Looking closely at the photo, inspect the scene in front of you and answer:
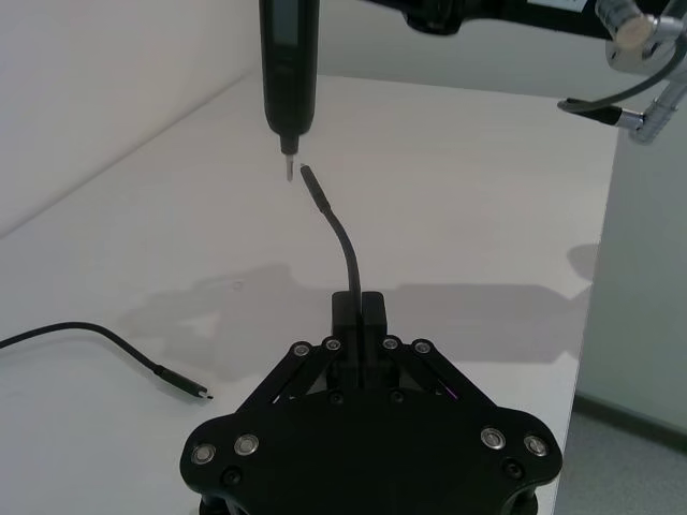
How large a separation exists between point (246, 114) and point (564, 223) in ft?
1.396

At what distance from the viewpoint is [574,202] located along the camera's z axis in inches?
14.46

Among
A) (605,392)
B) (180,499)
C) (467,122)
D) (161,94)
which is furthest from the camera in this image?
(605,392)

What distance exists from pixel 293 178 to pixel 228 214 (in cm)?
8.0

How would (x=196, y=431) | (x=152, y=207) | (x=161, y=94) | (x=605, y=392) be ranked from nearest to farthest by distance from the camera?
(x=196, y=431) → (x=152, y=207) → (x=161, y=94) → (x=605, y=392)

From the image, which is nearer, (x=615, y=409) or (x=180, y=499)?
(x=180, y=499)

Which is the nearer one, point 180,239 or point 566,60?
point 180,239

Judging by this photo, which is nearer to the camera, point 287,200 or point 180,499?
point 180,499

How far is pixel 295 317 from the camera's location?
30.5 centimetres

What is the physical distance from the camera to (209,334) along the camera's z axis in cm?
30.0

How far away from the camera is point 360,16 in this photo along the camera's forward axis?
632 millimetres

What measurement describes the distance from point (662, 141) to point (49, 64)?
2.566 ft

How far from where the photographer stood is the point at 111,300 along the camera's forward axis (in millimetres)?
334

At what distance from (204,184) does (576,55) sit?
50.0cm

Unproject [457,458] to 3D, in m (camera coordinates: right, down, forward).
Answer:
(0.026, 0.045, 0.095)

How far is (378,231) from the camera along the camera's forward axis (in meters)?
0.366

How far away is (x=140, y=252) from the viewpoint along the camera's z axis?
37.5 cm

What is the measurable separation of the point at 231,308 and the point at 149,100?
357 mm

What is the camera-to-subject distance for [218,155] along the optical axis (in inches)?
19.63

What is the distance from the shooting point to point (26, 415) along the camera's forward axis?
0.264m

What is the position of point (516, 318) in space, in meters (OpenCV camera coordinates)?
(0.118, 0.040, 0.284)

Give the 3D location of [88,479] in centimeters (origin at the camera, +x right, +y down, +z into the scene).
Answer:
(-14.1, 12.2, 23.2)

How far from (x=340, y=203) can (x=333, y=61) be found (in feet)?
1.319
